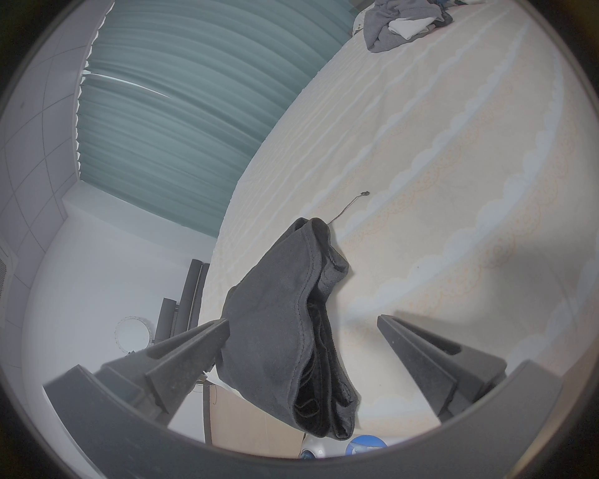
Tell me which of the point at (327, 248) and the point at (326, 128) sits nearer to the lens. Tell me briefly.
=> The point at (327, 248) is closer to the camera.
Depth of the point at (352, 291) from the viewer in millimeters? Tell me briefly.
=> 130 millimeters, roughly.
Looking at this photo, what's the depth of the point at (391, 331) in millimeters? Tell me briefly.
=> Close to 72 millimeters.
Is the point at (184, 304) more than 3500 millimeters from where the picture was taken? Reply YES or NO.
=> NO.
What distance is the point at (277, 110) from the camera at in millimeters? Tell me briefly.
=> The depth is 1223 millimeters.
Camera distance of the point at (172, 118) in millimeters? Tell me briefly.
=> Around 1075 millimeters.
